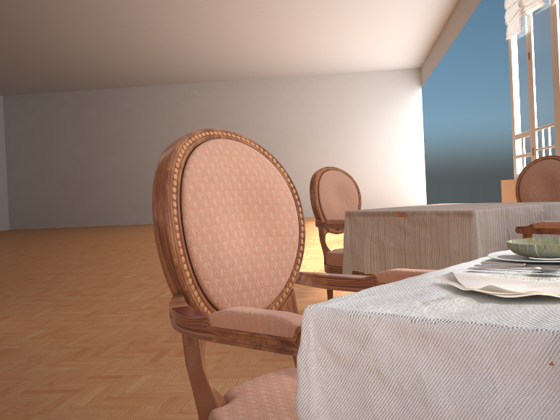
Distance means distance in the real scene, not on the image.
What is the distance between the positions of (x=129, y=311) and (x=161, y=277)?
1808 mm

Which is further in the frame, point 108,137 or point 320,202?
point 108,137

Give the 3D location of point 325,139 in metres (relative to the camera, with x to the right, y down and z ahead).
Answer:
(1.27, -1.97, 17.99)

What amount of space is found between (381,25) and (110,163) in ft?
31.1

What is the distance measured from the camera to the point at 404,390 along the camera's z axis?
1.92 ft

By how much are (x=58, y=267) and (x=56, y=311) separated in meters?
3.20

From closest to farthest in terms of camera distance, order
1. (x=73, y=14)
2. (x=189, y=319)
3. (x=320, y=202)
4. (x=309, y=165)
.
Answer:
1. (x=189, y=319)
2. (x=320, y=202)
3. (x=73, y=14)
4. (x=309, y=165)

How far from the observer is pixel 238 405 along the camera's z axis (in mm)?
1108

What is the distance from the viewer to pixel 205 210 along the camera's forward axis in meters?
1.18

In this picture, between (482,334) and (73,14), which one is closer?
(482,334)

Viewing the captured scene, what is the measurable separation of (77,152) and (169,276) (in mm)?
18682

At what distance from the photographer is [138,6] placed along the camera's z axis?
1073 cm

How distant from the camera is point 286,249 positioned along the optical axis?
1343mm

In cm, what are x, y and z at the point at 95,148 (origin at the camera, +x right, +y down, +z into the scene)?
(-542, -180, 1876)

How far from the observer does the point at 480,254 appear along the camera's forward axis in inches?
105

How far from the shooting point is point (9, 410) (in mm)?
2474

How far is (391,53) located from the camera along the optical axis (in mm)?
15467

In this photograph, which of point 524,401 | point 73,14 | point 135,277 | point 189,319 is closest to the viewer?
point 524,401

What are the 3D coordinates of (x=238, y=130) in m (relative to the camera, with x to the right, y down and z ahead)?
(-1.19, -2.27, 18.26)

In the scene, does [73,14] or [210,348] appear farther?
[73,14]

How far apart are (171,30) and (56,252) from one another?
5022 mm

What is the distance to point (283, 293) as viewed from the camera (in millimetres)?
1361

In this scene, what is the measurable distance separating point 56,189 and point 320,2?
11227 millimetres
